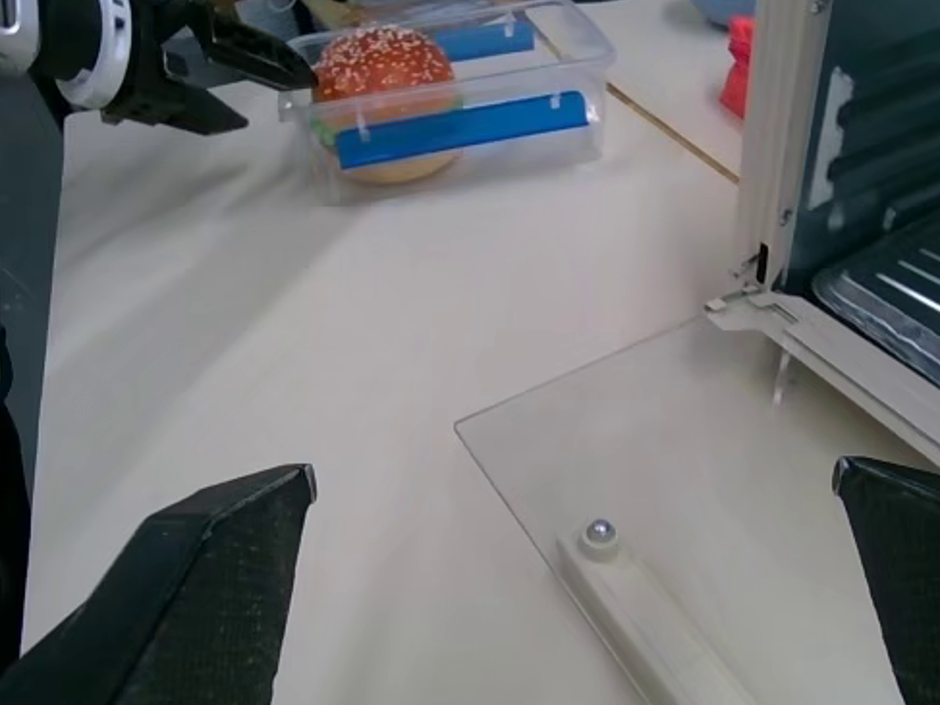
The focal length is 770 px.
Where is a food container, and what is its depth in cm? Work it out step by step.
Location: (524, 99)
Opposite edges: (296, 124), (604, 75)
Apparent size = sqrt((604 - 296)^2 + (124 - 75)^2) = 312 px
Actual size ≈ 17.6 cm
Depth = focal length * actual size / apparent size = 770 * 17.6 / 312 = 43.4 cm
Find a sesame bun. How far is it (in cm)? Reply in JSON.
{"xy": [373, 60], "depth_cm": 43.1}
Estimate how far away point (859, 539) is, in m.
0.10
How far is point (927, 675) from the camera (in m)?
0.08
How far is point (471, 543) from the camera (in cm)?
28.0
